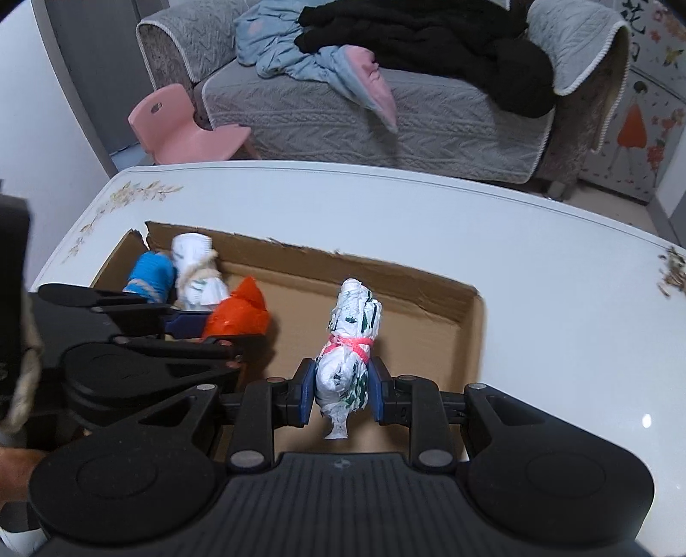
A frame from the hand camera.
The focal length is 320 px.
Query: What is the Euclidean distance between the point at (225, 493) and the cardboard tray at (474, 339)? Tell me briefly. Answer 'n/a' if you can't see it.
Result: I get 17.8 cm.
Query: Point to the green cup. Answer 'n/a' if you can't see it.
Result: n/a
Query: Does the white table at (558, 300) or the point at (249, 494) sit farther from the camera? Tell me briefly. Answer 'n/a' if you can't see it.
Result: The white table at (558, 300), by depth.
